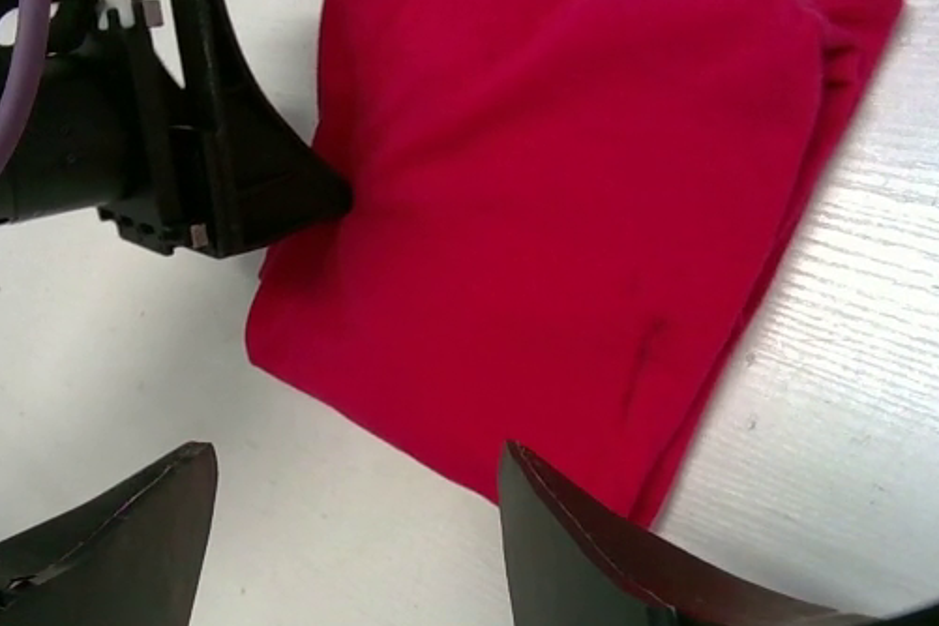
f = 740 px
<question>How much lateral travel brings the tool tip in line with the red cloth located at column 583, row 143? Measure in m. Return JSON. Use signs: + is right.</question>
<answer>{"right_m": 0.080}</answer>
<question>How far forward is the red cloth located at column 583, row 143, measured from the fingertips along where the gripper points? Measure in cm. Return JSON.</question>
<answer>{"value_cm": 16.2}</answer>
